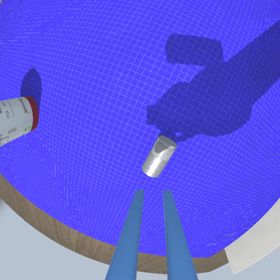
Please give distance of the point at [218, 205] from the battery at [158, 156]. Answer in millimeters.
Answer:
179
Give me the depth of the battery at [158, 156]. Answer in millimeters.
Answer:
153
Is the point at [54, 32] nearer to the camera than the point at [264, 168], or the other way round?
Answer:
point at [54, 32]
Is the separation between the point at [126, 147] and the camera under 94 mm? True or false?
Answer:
false
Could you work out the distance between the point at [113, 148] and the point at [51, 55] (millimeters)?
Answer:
182
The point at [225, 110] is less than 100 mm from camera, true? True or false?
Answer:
false
